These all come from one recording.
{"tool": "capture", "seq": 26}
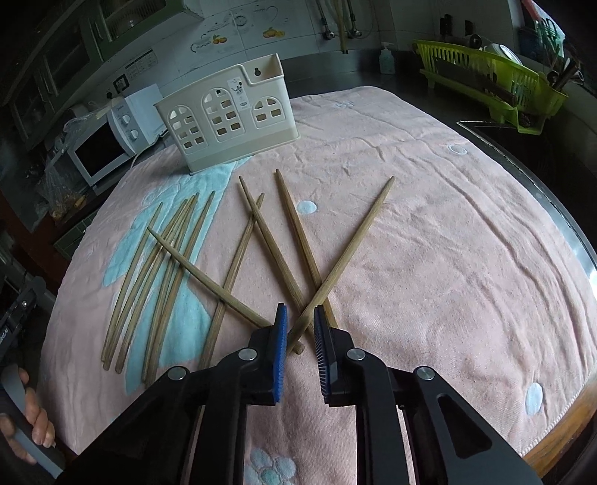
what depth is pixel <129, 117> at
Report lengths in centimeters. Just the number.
56.1
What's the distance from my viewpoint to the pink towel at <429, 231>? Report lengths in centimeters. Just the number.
17.0
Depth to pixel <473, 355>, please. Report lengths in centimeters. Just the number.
10.4
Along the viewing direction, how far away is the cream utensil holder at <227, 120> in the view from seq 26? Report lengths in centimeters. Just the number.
27.9
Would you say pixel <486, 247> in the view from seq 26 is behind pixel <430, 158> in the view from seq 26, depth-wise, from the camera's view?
No.
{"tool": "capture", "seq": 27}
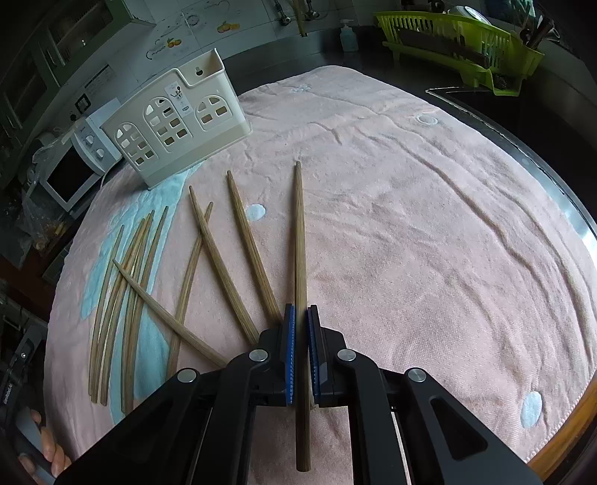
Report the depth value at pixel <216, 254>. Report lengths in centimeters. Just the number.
17.7
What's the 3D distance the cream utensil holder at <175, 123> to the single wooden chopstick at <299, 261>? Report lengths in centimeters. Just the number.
25.9
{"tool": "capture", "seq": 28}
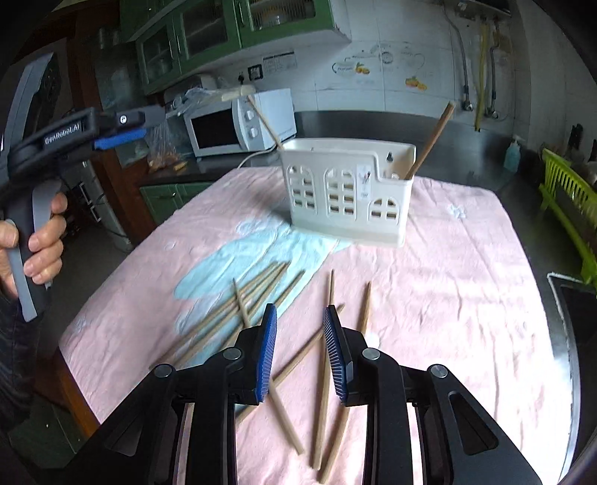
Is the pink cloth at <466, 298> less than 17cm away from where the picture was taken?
No.
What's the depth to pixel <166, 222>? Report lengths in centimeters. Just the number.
50.1
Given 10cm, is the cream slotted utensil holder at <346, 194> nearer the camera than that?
No.
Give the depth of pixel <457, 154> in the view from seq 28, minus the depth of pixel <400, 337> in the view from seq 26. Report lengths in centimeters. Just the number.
58.1
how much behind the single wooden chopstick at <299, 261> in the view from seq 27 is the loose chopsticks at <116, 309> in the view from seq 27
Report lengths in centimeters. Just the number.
3.1
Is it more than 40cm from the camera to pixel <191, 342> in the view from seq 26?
No.
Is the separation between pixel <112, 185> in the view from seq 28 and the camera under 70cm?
No.
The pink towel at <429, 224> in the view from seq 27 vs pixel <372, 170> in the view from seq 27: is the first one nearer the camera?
Yes.
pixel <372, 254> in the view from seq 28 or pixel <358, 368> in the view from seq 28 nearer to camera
pixel <358, 368> in the view from seq 28
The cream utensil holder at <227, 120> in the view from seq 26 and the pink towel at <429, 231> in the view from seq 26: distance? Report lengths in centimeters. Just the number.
29.5
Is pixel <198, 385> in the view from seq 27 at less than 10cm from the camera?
Yes.
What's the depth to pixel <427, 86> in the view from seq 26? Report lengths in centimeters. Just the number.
53.1
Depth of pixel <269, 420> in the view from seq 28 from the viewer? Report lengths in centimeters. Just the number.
17.8
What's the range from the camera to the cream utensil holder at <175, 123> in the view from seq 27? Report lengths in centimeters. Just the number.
24.0
